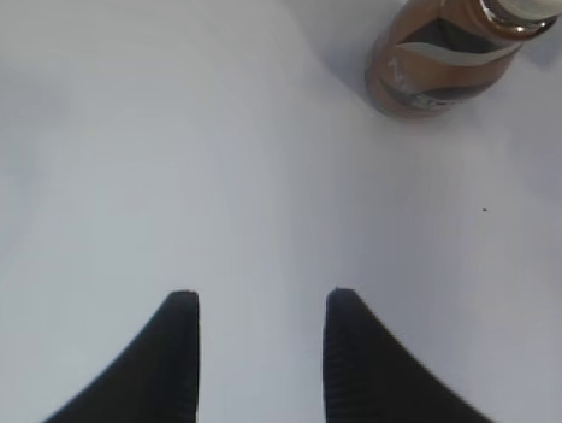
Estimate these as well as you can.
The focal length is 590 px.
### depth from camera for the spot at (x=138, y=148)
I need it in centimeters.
34.8cm

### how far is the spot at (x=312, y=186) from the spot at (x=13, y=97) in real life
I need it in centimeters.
18.5cm

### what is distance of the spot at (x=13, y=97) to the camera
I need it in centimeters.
34.1cm

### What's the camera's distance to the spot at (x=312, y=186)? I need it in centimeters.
35.7cm

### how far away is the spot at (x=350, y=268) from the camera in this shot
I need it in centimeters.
35.9cm

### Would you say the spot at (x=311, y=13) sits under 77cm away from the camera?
Yes

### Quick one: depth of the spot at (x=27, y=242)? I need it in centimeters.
34.1cm

